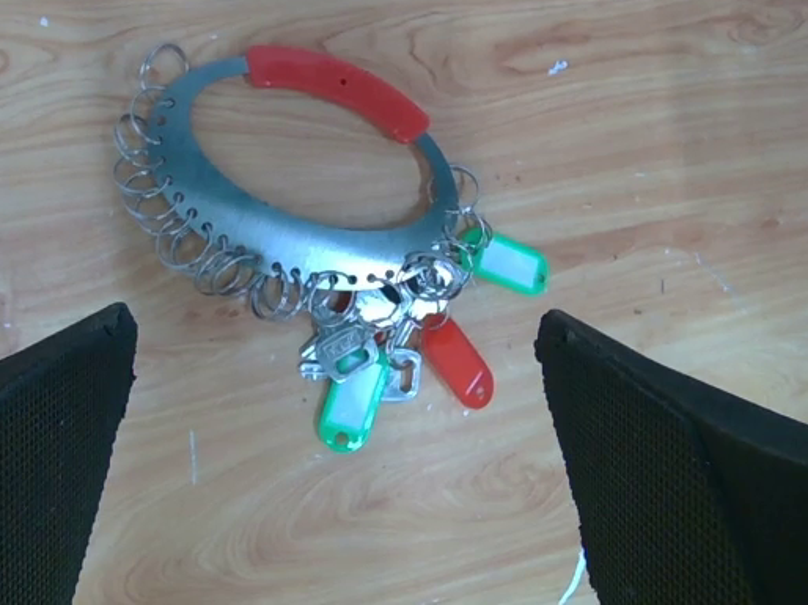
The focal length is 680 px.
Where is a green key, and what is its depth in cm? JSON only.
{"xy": [354, 396], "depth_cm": 29.1}
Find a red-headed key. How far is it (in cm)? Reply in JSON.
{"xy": [450, 354], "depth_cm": 30.0}
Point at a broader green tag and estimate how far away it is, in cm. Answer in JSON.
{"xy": [511, 266], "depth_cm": 30.7}
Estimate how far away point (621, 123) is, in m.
0.323
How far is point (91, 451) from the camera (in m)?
0.125
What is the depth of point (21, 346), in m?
0.266
